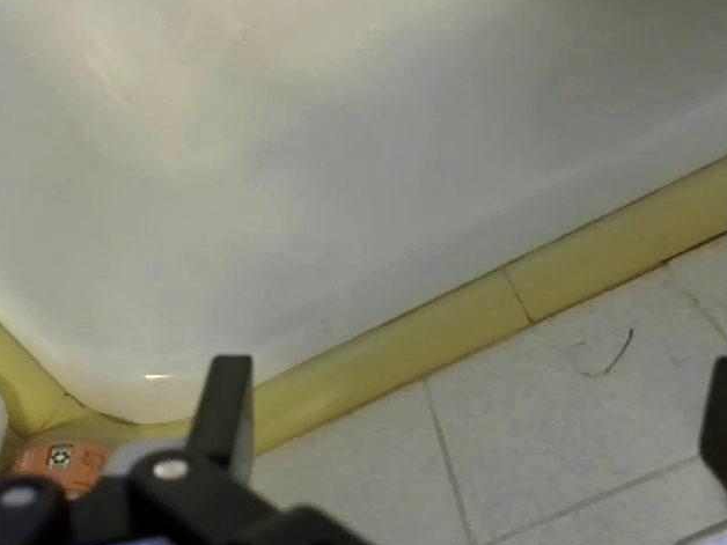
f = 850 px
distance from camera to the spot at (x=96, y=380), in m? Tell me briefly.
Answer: From the viewpoint of this photo, the spot at (x=96, y=380) is 0.371m away.
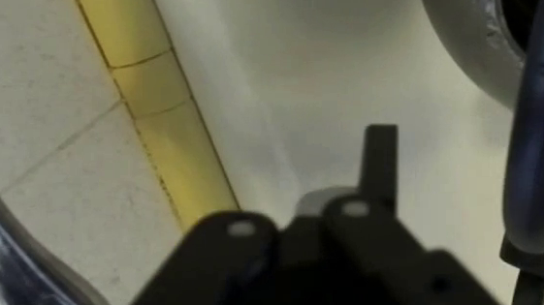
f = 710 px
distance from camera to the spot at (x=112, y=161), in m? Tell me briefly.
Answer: From the viewpoint of this photo, the spot at (x=112, y=161) is 0.318m away.
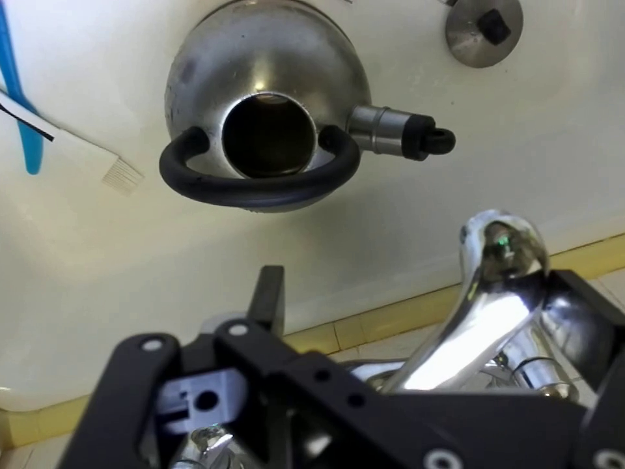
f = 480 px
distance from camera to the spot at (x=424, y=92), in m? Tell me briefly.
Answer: From the viewpoint of this photo, the spot at (x=424, y=92) is 0.494m away.
